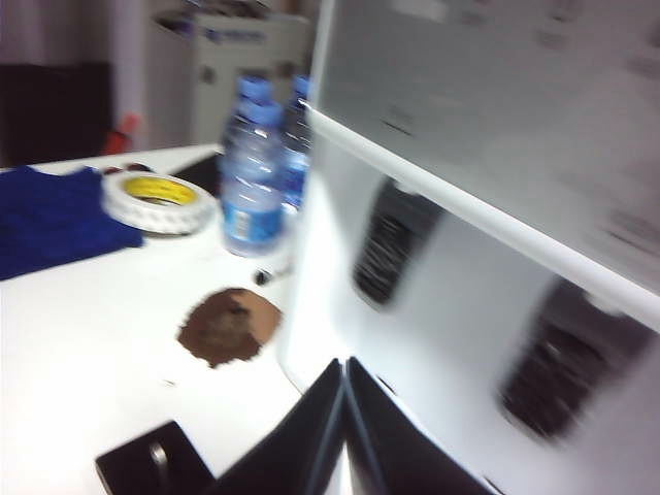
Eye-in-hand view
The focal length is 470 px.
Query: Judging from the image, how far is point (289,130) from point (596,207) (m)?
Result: 0.380 metres.
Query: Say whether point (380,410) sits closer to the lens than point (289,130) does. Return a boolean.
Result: True
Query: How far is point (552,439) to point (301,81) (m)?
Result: 0.466 metres.
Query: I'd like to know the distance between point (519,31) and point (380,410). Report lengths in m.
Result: 0.147 metres.
